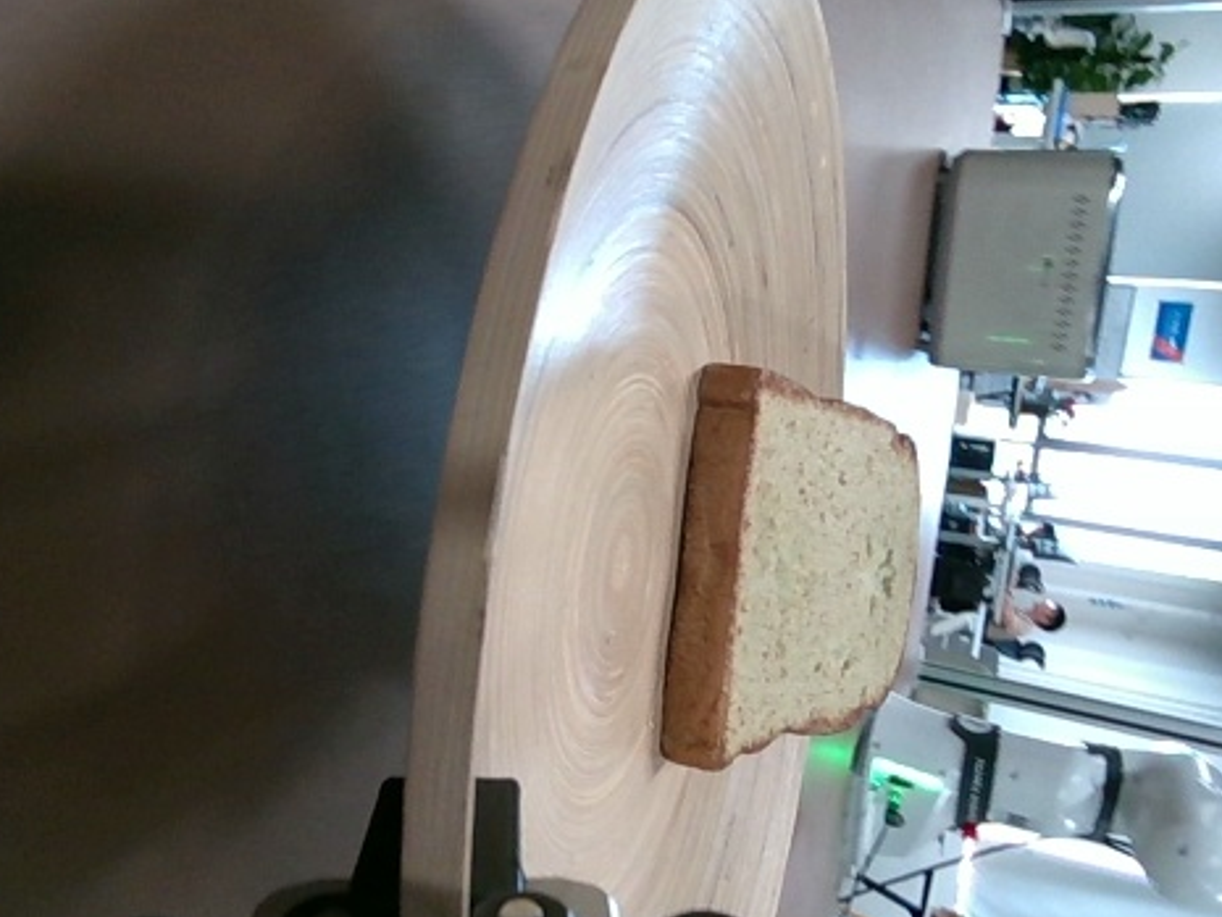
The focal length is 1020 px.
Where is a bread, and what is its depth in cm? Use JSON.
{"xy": [797, 566], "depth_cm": 29.2}
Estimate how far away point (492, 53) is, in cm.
25.8
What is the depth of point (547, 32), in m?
0.28
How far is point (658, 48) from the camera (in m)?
0.20
